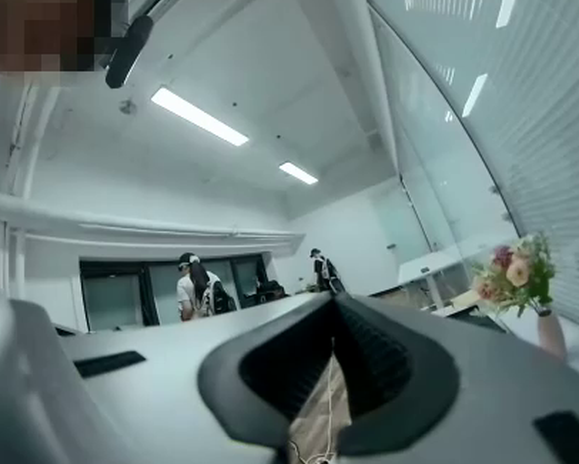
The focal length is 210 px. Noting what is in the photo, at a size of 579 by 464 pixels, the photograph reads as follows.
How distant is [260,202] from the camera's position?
16.703ft

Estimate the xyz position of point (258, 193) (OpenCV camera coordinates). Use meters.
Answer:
(-0.736, -0.888, 5.127)

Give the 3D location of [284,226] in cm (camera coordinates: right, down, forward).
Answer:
(-13.0, -13.9, 558.4)

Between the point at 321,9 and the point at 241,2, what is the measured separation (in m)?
0.822

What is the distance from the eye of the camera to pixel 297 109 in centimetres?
294.4

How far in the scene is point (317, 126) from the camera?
11.393 ft

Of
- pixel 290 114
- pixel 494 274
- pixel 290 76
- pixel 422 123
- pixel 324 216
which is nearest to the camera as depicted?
pixel 494 274

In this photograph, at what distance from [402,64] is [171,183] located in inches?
140.37

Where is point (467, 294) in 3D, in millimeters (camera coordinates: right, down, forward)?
(770, 323, 774)

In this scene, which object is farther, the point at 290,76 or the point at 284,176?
the point at 284,176

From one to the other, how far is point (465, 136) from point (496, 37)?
437 millimetres

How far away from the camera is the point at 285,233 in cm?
484.9

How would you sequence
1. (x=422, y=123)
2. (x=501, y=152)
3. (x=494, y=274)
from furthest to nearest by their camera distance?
(x=422, y=123) > (x=501, y=152) > (x=494, y=274)

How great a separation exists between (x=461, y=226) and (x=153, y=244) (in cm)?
332.7

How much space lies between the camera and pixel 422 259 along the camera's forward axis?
8.515ft

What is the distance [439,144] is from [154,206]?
3.546m

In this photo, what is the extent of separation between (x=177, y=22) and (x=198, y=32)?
23.2 centimetres

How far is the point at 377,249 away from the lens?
4.680 m

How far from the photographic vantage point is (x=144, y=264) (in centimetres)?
288.7

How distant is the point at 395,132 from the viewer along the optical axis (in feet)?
7.190

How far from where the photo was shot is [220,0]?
1260 millimetres

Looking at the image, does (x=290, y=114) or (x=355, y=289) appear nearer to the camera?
(x=290, y=114)

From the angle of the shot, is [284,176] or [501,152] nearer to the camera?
[501,152]
